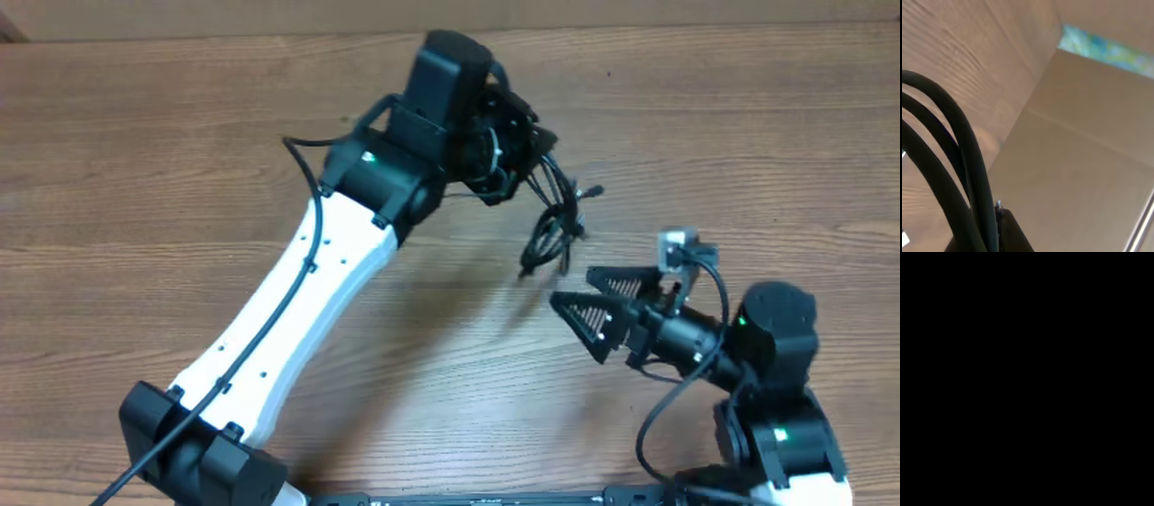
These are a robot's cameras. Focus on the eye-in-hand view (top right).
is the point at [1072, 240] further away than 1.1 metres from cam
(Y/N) N
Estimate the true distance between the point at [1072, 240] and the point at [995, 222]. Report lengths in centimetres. approx. 76.2 centimetres
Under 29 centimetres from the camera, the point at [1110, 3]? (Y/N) N
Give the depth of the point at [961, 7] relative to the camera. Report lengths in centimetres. approx. 45.7 centimetres
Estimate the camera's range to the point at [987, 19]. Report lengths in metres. approx. 0.535 metres
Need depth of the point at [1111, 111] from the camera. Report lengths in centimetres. approx. 82.7 centimetres
